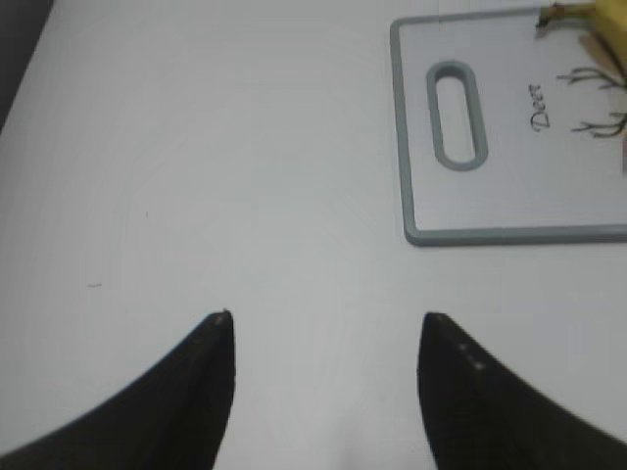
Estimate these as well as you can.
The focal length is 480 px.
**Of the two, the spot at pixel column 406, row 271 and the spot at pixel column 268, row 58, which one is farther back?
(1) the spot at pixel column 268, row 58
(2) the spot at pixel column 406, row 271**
1

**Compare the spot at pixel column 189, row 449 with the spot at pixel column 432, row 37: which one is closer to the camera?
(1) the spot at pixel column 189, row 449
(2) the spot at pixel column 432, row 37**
1

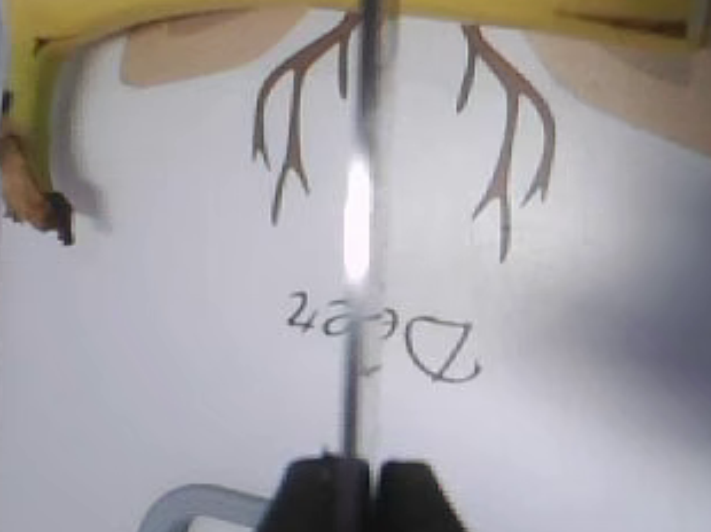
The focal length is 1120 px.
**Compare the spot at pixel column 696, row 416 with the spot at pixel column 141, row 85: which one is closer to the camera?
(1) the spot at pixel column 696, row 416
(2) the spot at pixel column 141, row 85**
1

